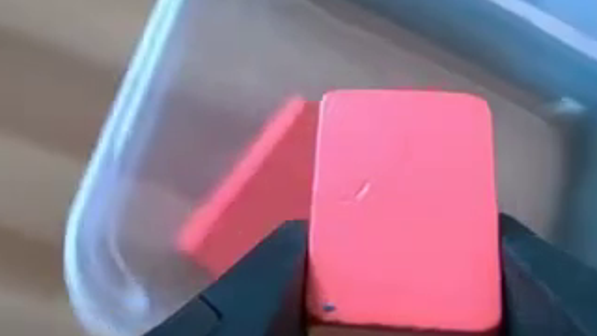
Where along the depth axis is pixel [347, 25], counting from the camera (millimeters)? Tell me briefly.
The camera sees pixel [347, 25] at a depth of 245 millimeters.
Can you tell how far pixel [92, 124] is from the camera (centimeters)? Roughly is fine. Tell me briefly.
Pixel [92, 124] sits 21 centimeters from the camera.
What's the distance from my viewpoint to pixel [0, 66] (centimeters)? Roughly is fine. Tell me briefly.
The z-distance from the camera to pixel [0, 66] is 20 centimeters.
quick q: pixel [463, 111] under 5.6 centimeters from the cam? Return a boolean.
False
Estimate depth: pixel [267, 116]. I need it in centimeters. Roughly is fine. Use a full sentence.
From where the picture was taken, pixel [267, 116] is about 23 centimeters away.
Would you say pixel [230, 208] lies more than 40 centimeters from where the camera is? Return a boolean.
False
